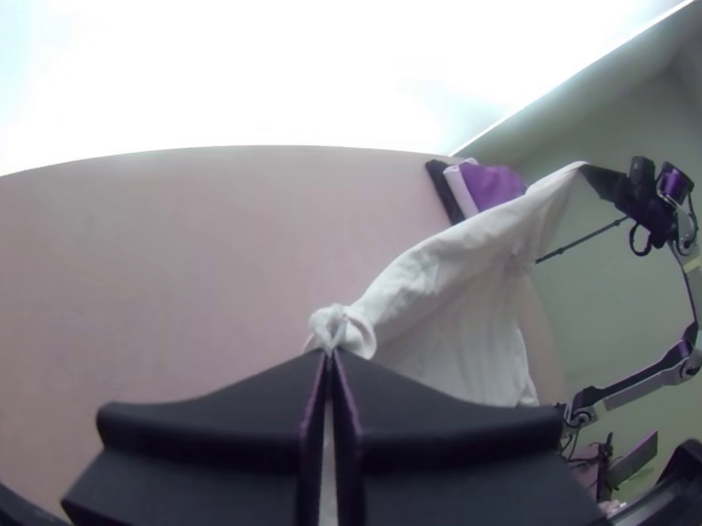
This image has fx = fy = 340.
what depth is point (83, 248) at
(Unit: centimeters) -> 20.4 cm
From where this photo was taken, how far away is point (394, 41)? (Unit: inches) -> 18.3 in
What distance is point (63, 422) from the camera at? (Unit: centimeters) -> 14.7 cm
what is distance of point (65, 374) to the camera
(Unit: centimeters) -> 16.3 cm
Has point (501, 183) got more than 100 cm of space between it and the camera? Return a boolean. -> False
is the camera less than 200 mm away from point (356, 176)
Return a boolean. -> False
